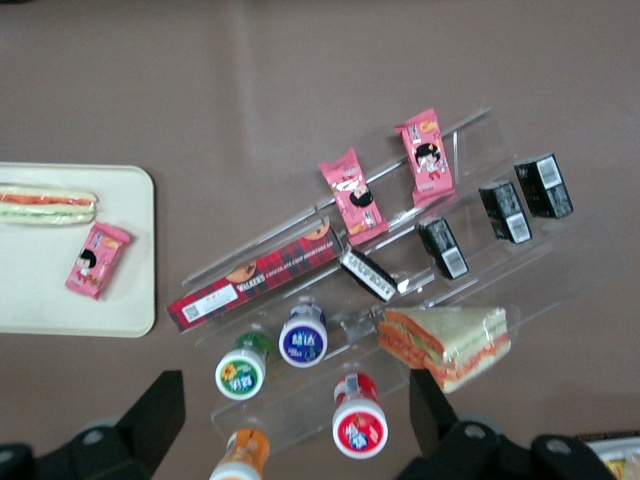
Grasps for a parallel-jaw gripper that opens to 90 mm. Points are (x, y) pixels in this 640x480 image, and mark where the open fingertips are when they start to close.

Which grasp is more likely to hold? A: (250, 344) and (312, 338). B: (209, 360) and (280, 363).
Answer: B

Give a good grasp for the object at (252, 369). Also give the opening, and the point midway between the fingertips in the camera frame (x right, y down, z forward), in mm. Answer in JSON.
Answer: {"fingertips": [[216, 352], [273, 381]], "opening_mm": 77, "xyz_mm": [-96, 154, 466]}

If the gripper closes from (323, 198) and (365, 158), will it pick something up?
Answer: Yes

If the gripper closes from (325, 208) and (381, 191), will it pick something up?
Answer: No

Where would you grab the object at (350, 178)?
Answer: [[323, 195], [371, 175]]

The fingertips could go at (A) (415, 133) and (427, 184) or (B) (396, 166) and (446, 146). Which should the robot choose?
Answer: B

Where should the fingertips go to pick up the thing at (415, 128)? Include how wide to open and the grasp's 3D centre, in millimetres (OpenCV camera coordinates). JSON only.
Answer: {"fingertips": [[392, 167], [452, 151]], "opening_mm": 87, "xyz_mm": [138, -114, 542]}

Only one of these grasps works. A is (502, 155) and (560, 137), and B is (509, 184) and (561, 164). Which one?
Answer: B

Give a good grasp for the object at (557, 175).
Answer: [[533, 152], [549, 223]]

